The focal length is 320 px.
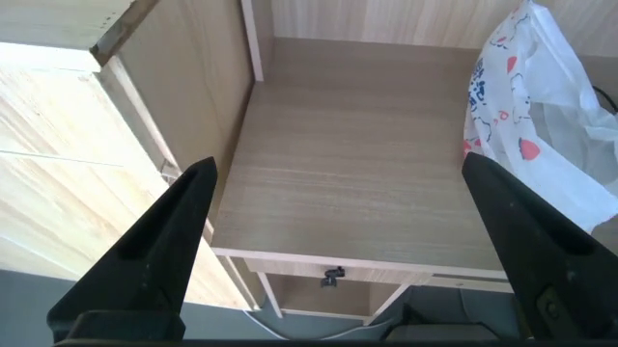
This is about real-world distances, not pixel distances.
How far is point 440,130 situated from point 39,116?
52.0 centimetres

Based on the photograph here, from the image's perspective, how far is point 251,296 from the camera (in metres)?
0.869

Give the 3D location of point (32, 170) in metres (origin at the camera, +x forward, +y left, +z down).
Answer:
(0.373, 0.321, -0.012)

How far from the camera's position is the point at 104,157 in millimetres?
330

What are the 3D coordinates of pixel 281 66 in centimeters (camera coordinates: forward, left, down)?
(61.0, 4.9, -21.8)

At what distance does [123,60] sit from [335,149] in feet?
1.036

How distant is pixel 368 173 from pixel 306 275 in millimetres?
188

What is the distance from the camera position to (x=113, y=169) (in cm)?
34.8

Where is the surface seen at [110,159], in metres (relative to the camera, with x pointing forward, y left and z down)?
(0.332, 0.204, -0.022)

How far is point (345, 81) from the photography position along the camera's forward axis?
0.588m

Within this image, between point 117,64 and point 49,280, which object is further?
point 49,280

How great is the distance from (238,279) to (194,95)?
46.3 centimetres

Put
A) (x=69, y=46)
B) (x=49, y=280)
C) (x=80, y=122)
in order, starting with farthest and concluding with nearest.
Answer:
(x=49, y=280)
(x=80, y=122)
(x=69, y=46)

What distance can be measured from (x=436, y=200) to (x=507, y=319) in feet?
2.727

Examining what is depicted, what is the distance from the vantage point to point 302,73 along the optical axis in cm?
59.8

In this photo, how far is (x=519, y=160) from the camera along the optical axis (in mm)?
399

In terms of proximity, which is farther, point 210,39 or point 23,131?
point 210,39

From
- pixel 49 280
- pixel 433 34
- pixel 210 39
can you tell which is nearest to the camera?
pixel 210 39

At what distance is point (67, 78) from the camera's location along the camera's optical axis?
0.242 m

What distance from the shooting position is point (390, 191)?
458 millimetres

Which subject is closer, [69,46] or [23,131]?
[69,46]

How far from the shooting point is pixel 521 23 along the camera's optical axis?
17.67 inches

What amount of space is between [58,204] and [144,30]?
325 mm
